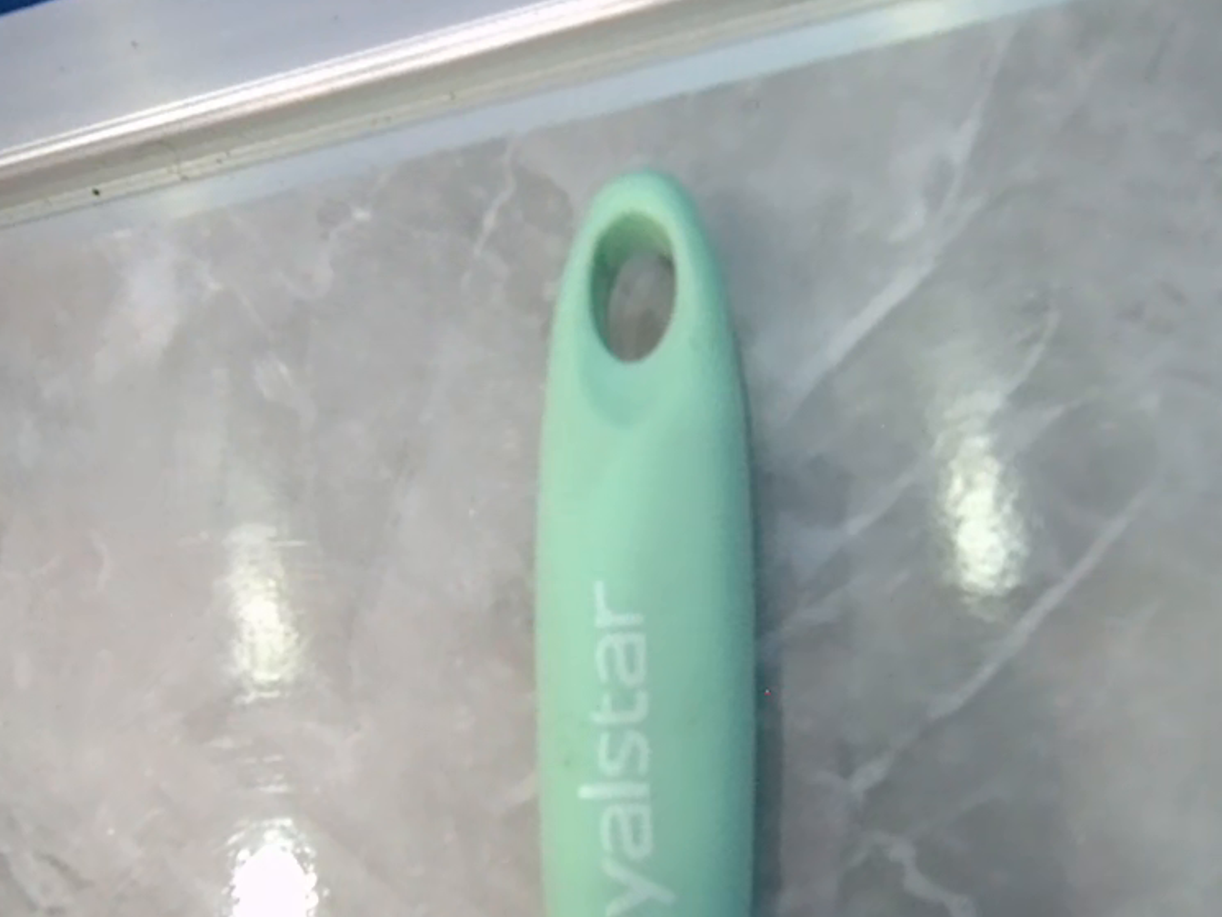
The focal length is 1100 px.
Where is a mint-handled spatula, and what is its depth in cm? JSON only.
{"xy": [647, 425], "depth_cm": 9.5}
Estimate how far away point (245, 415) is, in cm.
12.1
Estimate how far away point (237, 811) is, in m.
0.116
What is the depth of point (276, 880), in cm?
11.4
